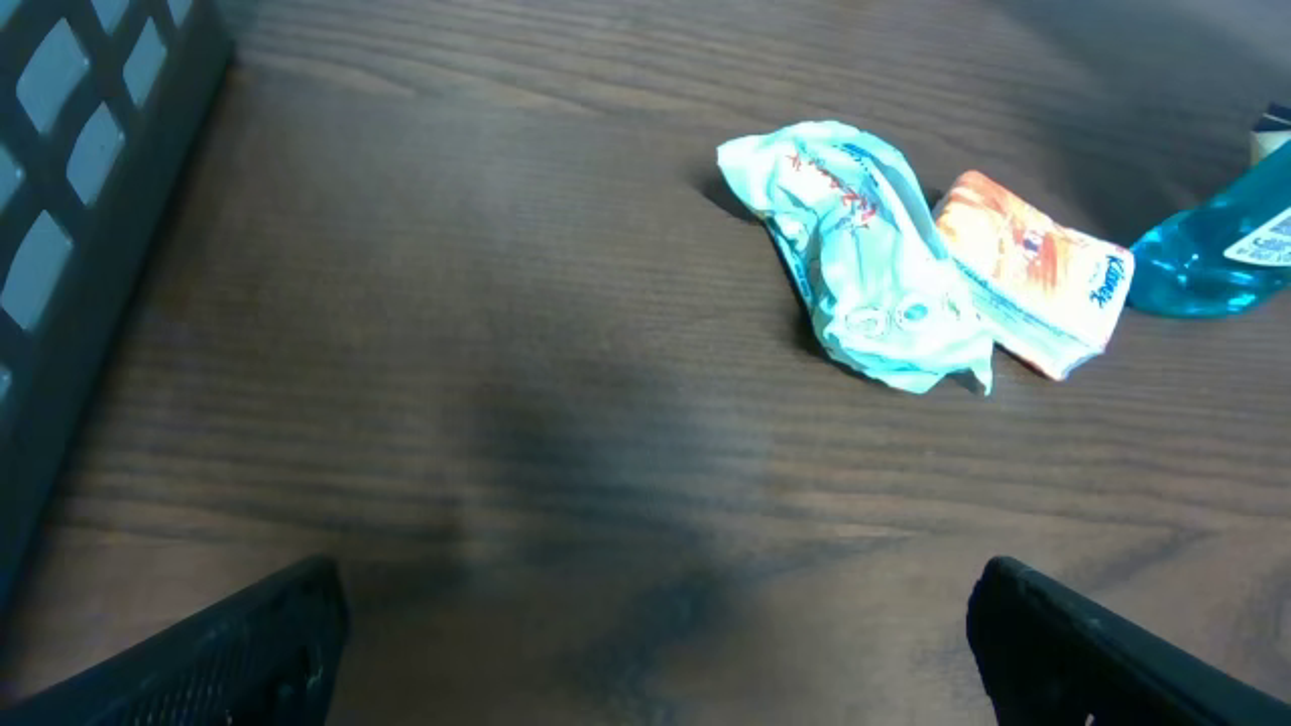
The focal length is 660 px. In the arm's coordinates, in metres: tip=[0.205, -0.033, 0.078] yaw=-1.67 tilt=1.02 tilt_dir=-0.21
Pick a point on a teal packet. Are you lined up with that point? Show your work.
Teal packet: at (817, 174)
Where the gripper would land if it went straight down: (582, 667)
Error right in the picture: about 0.067 m
Error up in the picture: about 0.153 m
Picture right, in the arm's axes = (cos(yaw), sin(yaw)) = (cos(-1.67), sin(-1.67)) = (-0.099, -0.995)
Picture up, in the arm's axes = (-sin(yaw), cos(yaw)) = (0.995, -0.099)
Move = error right * picture right + error up * picture up = 0.067 * (-0.099, -0.995) + 0.153 * (0.995, -0.099) = (0.146, -0.082) m
New position = tip + move = (0.205, -0.033) + (0.146, -0.082) = (0.351, -0.115) m
Length of the move = sqrt(0.146^2 + (-0.082)^2) = 0.167 m
Lined up (within 0.02 m)? 0.167 >= 0.02, so no
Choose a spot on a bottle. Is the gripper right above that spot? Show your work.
Bottle: at (1213, 259)
Where the gripper would land if it went straight down: (582, 667)
Error right in the picture: about 0.222 m
Error up in the picture: about 0.141 m
Picture right, in the arm's axes = (cos(yaw), sin(yaw)) = (cos(-1.67), sin(-1.67)) = (-0.099, -0.995)
Picture up, in the arm's axes = (-sin(yaw), cos(yaw)) = (0.995, -0.099)
Move = error right * picture right + error up * picture up = 0.222 * (-0.099, -0.995) + 0.141 * (0.995, -0.099) = (0.118, -0.235) m
New position = tip + move = (0.205, -0.033) + (0.118, -0.235) = (0.323, -0.268) m
Length of the move = sqrt(0.118^2 + (-0.235)^2) = 0.263 m
Lined up (within 0.02 m)? 0.263 >= 0.02, so no
